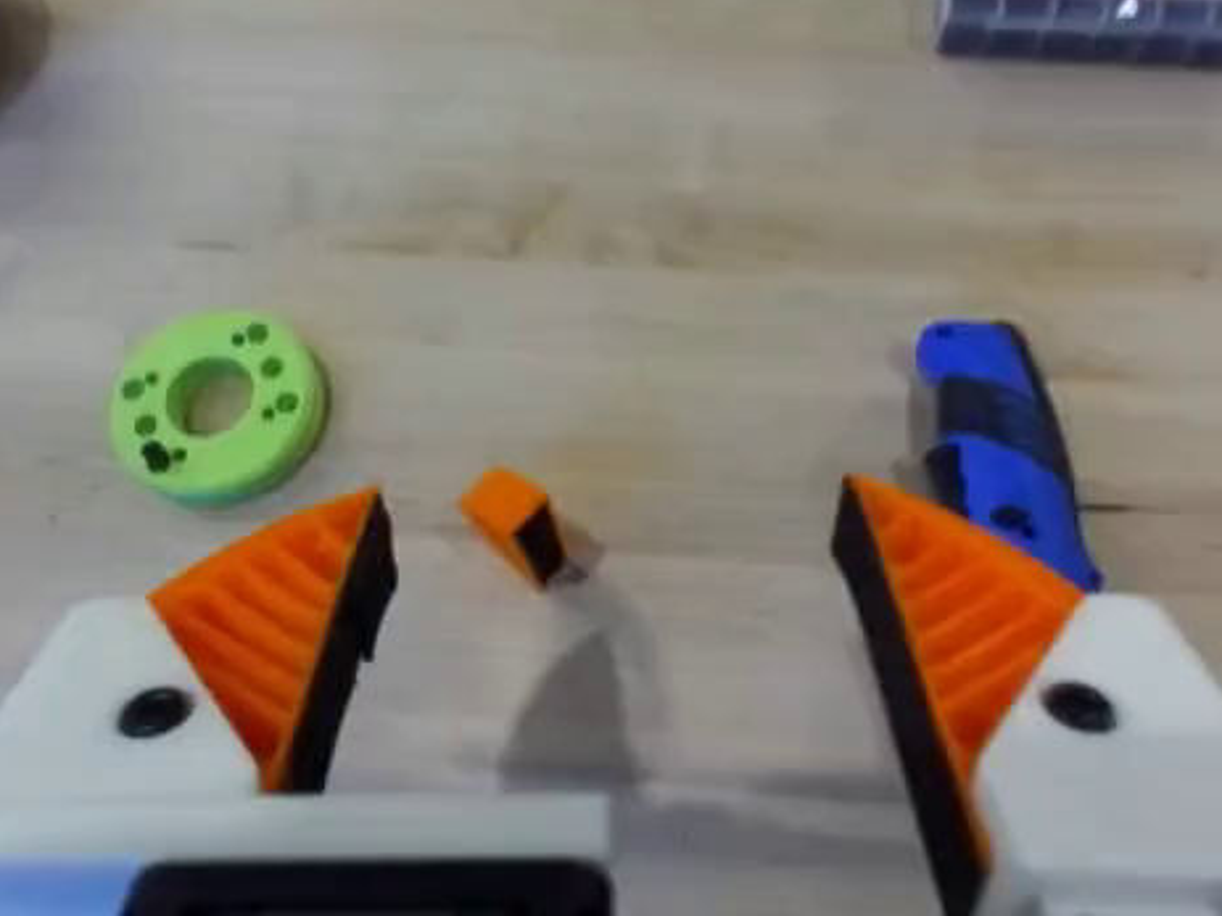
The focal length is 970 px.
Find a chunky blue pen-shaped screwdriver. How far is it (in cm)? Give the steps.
Position in the image: (998, 442)
Edges: (925, 480), (1065, 442)
Span in the image = sqrt((1065 - 925)^2 + (480 - 442)^2) = 145 px
Physical span: about 5.4 cm
Distance from the camera = focal length * physical span / span in the image = 970 * 5.4 / 145 = 36.1 cm
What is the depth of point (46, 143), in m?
0.49
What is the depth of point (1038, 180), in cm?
45.9
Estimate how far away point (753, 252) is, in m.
0.45
